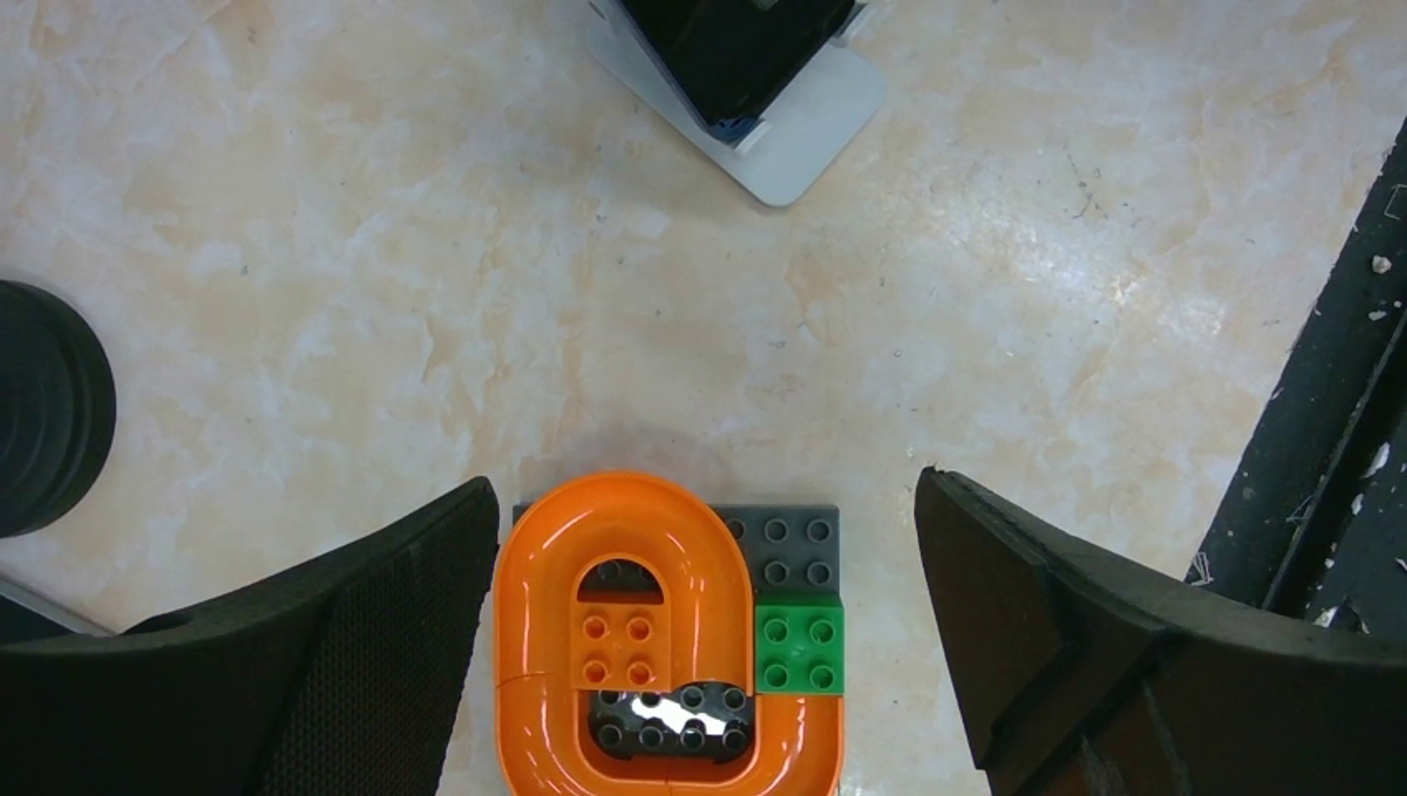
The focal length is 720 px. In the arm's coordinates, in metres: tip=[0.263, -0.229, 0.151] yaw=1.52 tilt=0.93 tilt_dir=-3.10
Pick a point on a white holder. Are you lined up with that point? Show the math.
White holder: pixel (828, 100)
Where the gripper would land, going straight down: (756, 466)
Offset right in the image: about 0.030 m
Offset up in the image: about 0.145 m
Image right, in the arm's axes = (cos(yaw), sin(yaw)) = (cos(1.52), sin(1.52)) = (0.051, 0.999)
Image up, in the arm's axes = (-sin(yaw), cos(yaw)) = (-0.999, 0.051)
Move = offset right * image right + offset up * image up = 0.030 * (0.051, 0.999) + 0.145 * (-0.999, 0.051) = (-0.143, 0.037) m
New position = tip + move = (0.263, -0.229) + (-0.143, 0.037) = (0.120, -0.192) m
Distance to move = sqrt((-0.143)^2 + 0.037^2) = 0.148 m
Lined up (within 0.02 m)? 0.148 >= 0.02, so no
